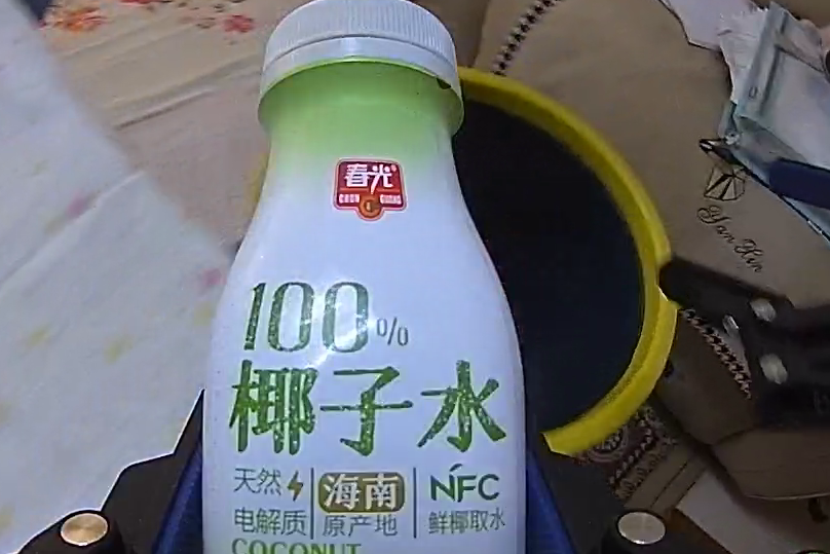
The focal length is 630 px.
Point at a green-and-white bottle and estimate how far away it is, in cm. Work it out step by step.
Position in the image: (367, 382)
Endpoints: (205, 422), (523, 422)
Span in pixels = 523 - 205 = 318 px
Real span: about 4.8 cm
Depth = focal length * real span / span in pixels = 630 * 4.8 / 318 = 9.5 cm
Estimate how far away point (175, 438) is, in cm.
20.4
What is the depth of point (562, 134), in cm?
37.5
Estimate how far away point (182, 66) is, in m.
0.993
